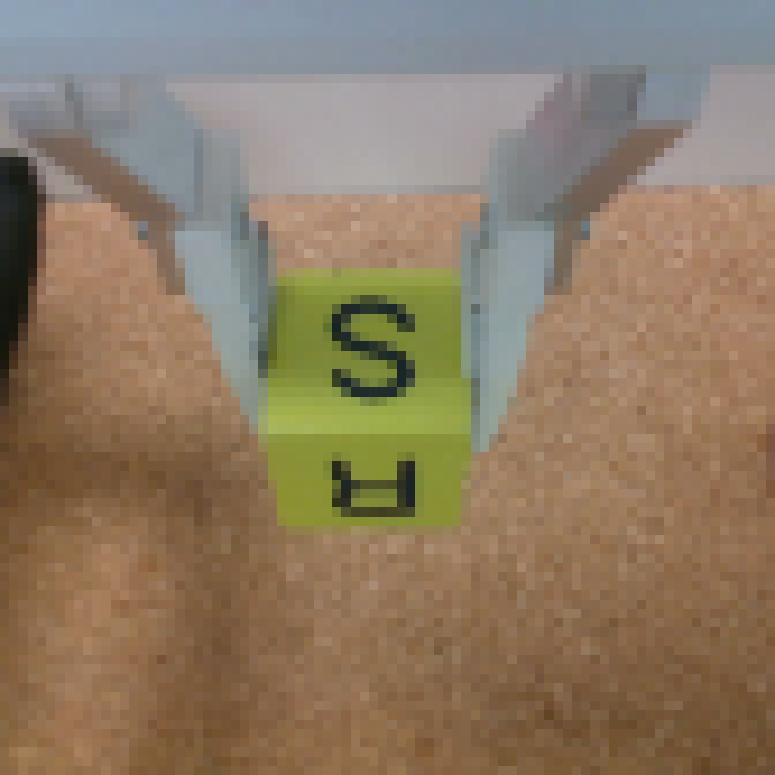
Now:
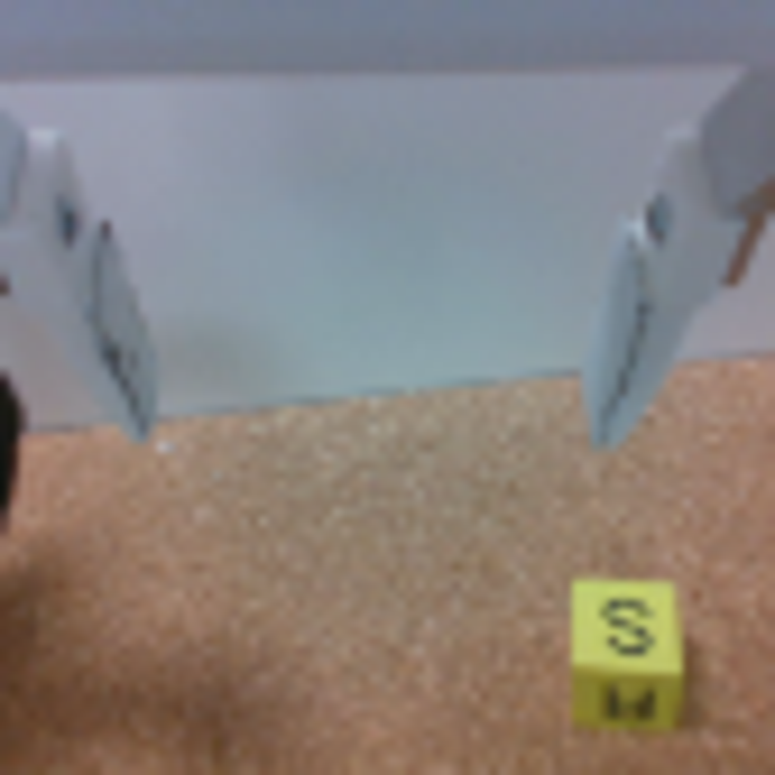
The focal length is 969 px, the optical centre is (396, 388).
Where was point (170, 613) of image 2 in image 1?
[154, 390]
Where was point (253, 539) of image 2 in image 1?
hidden
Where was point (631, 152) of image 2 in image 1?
out of view
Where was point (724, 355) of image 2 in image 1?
[698, 181]
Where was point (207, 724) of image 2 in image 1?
[189, 491]
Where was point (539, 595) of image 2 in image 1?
hidden
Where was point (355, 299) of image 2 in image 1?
[343, 93]
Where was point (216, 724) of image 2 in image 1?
[197, 491]
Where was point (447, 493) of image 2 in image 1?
hidden
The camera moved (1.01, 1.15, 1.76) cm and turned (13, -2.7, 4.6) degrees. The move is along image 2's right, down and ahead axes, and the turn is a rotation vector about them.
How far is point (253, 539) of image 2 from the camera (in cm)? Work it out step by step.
Match in image 1: hidden, so can't triangulate
Depth: about 40.0 cm
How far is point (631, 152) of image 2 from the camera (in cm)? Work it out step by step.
Match in image 1: out of view, so can't triangulate
Depth: about 45.2 cm
